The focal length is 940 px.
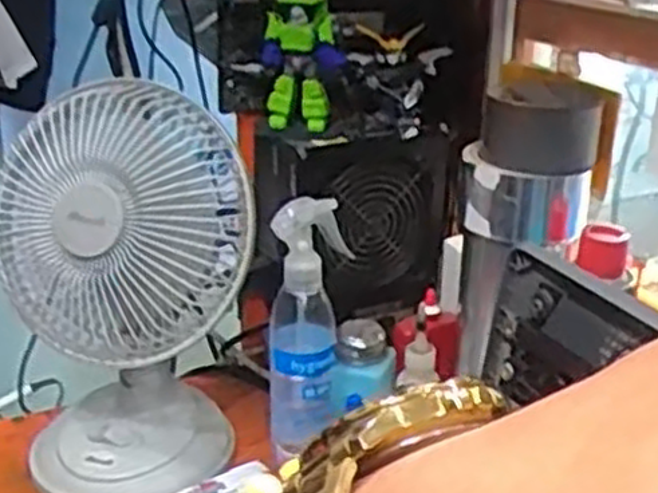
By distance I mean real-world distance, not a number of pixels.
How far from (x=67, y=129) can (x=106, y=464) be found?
0.26 m

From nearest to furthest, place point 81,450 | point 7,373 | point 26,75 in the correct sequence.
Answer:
point 81,450 → point 26,75 → point 7,373

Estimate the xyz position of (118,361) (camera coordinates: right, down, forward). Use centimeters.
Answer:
(-15.2, 8.3, 68.9)

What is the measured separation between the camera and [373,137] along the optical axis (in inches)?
30.65

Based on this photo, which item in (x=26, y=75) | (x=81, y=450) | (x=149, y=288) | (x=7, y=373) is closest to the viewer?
(x=149, y=288)

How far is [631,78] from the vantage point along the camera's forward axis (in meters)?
0.69

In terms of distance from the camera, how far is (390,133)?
77.9 cm

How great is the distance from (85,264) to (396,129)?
27.3 cm

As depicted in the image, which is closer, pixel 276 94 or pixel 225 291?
pixel 225 291

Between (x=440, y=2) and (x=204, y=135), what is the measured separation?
9.85 inches

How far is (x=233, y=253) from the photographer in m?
0.68

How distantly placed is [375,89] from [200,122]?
16.7 centimetres

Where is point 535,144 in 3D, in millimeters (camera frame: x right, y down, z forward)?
(146, -73, 657)

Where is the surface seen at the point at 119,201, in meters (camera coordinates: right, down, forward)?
(-0.146, -0.031, 0.669)

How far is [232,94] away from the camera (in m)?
0.78

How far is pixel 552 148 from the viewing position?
2.139ft

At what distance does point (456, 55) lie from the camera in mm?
760

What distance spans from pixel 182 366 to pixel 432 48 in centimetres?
37.1

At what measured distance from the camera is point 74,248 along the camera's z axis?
674 mm

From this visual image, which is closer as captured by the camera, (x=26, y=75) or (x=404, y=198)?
(x=404, y=198)

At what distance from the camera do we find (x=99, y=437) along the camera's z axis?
0.74 m

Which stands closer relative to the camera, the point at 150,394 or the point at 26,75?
the point at 150,394

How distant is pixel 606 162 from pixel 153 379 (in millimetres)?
400
